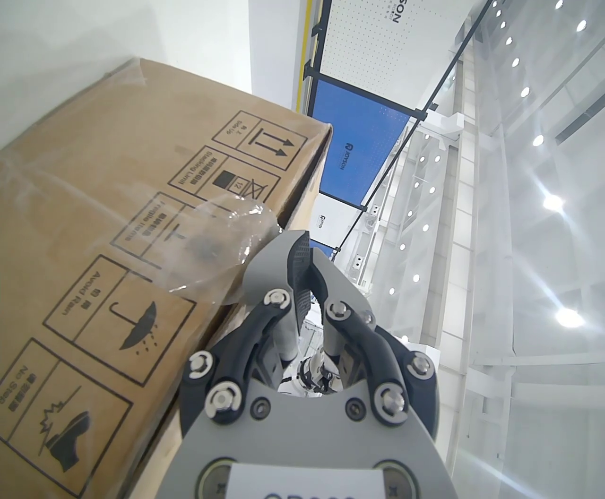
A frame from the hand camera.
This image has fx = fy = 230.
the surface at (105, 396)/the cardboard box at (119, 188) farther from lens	the cardboard box at (119, 188)
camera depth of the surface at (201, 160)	120 mm
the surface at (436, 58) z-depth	1537 mm
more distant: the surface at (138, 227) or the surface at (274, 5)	the surface at (274, 5)
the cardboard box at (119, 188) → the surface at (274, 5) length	1740 mm
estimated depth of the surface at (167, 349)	82 mm
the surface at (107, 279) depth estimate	88 mm
